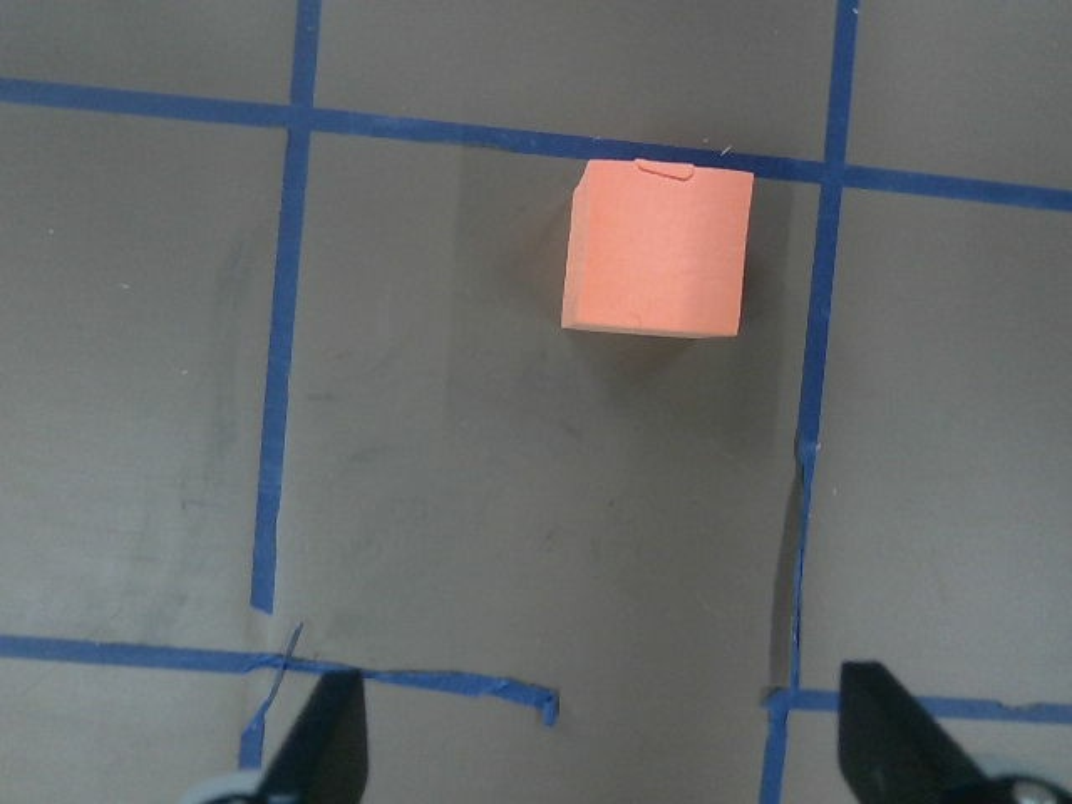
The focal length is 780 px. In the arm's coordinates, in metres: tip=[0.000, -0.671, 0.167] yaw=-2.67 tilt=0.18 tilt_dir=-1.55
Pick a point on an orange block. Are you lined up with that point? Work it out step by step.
Orange block: pixel (657, 226)
Spot straight below the gripper: (537, 557)
Error right in the image: about 0.041 m
Error up in the image: about 0.129 m
Image right, in the arm's axes = (cos(yaw), sin(yaw)) = (cos(-2.67), sin(-2.67)) = (-0.891, -0.454)
Image up, in the arm's axes = (-sin(yaw), cos(yaw)) = (0.454, -0.891)
Move = error right * image right + error up * image up = 0.041 * (-0.891, -0.454) + 0.129 * (0.454, -0.891) = (0.022, -0.134) m
New position = tip + move = (0.000, -0.671) + (0.022, -0.134) = (0.022, -0.805) m
Distance to move = sqrt(0.022^2 + (-0.134)^2) = 0.136 m
Lined up (within 0.02 m)? 0.136 >= 0.02, so no
